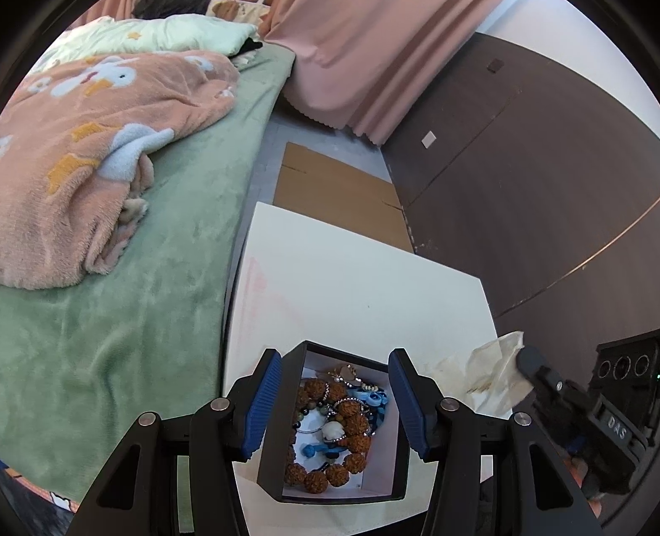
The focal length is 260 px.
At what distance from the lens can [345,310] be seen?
0.275m

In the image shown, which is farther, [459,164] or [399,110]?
[399,110]

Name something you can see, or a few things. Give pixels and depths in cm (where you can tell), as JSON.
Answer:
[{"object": "pink blanket", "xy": [92, 134]}, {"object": "clear plastic pouch", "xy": [495, 373]}, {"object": "white table", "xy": [356, 281], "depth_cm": 30.5}, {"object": "green cover", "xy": [120, 323], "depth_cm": 15.9}, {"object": "dark wall", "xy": [541, 172], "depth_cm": 61.2}, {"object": "open black jewelry box", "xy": [272, 419]}]

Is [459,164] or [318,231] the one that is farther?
[459,164]

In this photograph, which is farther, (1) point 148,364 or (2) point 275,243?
(2) point 275,243

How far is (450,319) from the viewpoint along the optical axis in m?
0.350

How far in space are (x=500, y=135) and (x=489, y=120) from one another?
11.6 centimetres

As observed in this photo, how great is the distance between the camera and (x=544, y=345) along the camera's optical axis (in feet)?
1.708

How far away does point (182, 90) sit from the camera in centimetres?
31.4

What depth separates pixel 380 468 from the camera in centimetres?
16.8

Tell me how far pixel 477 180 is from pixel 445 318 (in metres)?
0.812

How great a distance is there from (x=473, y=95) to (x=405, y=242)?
2.841 ft

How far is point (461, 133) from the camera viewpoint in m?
0.998

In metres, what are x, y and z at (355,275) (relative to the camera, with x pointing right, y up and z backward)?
(0.030, -0.009, -0.309)

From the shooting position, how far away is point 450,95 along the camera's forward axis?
1089 millimetres

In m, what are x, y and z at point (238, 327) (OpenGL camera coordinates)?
(-0.080, -0.050, -0.211)

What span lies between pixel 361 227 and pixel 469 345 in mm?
807

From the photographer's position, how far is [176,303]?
0.645ft
